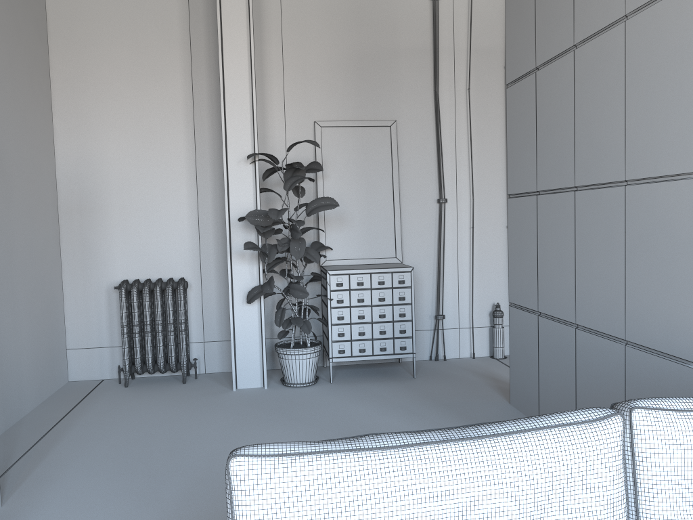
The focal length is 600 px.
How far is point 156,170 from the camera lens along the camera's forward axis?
5.75 meters

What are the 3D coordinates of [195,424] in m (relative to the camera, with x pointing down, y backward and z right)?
(1.21, -4.40, -1.11)

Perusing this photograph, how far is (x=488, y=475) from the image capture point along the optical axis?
1.45m

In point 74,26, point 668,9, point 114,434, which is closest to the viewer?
point 668,9

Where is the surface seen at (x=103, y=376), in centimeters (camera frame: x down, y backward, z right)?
(112, -580, -235)

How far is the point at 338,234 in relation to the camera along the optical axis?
5.89m

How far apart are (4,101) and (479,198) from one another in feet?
14.2

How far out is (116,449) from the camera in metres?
3.95

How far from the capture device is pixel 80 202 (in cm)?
568

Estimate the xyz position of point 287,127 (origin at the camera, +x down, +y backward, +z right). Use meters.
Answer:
(-1.30, -5.88, -0.57)

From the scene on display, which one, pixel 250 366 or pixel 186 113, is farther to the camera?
pixel 186 113

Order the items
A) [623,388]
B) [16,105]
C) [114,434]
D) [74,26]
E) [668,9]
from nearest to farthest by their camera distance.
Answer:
1. [668,9]
2. [623,388]
3. [114,434]
4. [16,105]
5. [74,26]

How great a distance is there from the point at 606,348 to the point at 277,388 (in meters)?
2.95

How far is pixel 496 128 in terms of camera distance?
6.15 metres

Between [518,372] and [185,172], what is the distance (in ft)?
11.6

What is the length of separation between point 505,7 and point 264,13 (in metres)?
2.44

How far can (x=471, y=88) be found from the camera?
6.09 m

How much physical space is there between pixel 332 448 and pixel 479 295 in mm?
4979

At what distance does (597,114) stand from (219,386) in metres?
3.82

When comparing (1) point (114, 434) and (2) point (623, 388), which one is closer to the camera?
(2) point (623, 388)

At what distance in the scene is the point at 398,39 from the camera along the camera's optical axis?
5.97 meters

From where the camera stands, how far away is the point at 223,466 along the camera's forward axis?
3.63m

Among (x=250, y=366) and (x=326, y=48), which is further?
(x=326, y=48)
